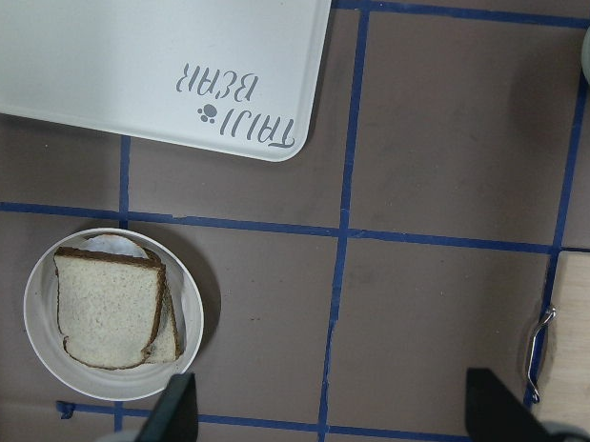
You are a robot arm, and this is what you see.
Find the distance between the spot at pixel (456, 67) and the camera. No need to be exact. Reply in plain English. Roughly 46 centimetres from the viewpoint.
Camera-to-spot at pixel (50, 263) range? No need to be exact. Reply in plain English. Roughly 49 centimetres from the viewpoint.
How far back from the lens is the spot at pixel (585, 250)? No need to be exact. Reply in plain English. Roughly 49 centimetres.
